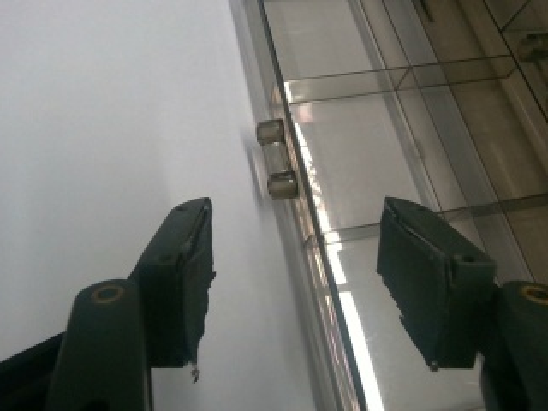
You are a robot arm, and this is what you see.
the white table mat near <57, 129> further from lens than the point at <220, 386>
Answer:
yes
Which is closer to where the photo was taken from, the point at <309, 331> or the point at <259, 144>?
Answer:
the point at <309, 331>
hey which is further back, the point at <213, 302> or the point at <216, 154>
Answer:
the point at <216, 154>
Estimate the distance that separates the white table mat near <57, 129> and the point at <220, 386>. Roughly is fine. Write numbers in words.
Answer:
thirteen centimetres
